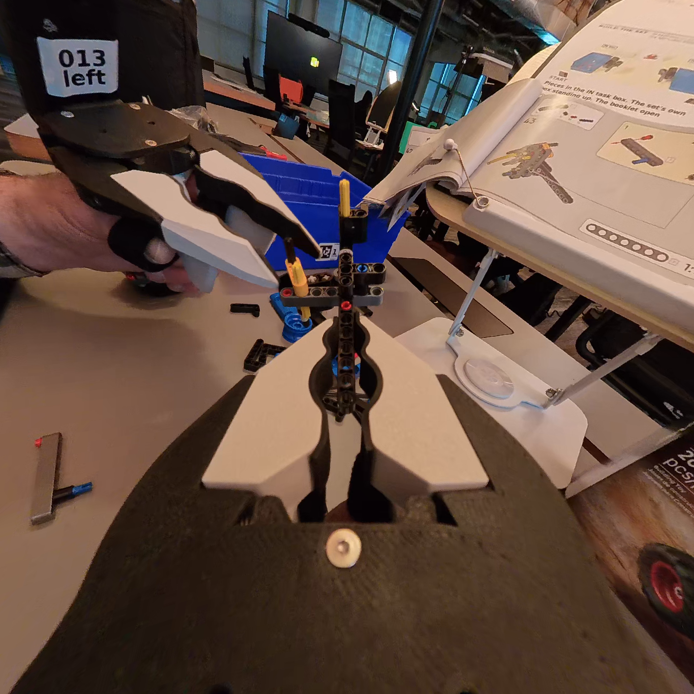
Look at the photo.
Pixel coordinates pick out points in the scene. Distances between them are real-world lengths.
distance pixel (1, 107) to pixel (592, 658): 467.9 centimetres.
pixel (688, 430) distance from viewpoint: 16.9 centimetres.
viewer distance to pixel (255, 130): 114.0 centimetres.
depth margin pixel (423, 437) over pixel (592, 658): 3.5 centimetres.
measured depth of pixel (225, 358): 28.0 centimetres.
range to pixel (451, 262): 226.0 centimetres.
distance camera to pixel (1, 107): 265.5 centimetres.
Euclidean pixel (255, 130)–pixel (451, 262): 162.9 centimetres.
